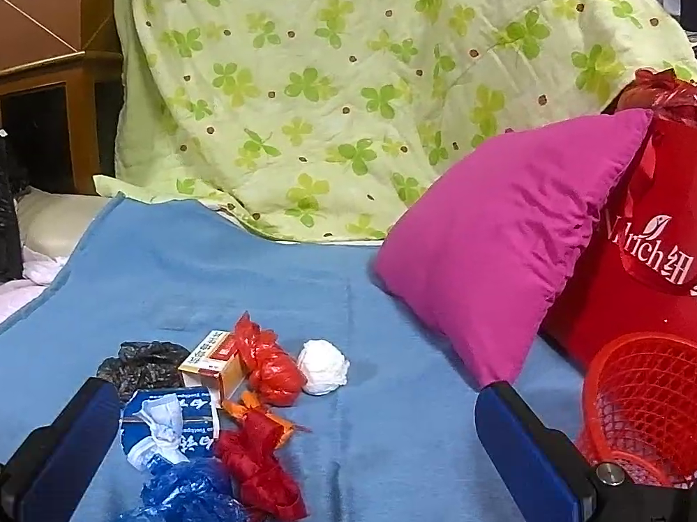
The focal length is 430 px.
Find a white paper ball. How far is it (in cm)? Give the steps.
Position in the image: (322, 367)
Endpoints: (316, 339), (331, 392)
Apparent size = √((331 − 316)² + (392 − 339)²) = 55 px
Actual size ≈ 6.0 cm
Depth = focal length × actual size ÷ apparent size = 430 × 6.0 ÷ 55 = 46.9 cm
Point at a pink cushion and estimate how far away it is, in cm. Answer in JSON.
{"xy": [504, 244], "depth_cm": 44.7}
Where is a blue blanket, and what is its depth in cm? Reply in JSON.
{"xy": [385, 293], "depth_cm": 65.6}
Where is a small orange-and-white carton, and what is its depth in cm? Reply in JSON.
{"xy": [214, 360], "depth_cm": 43.9}
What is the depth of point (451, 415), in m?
0.415
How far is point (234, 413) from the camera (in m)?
0.398
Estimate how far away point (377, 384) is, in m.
0.459
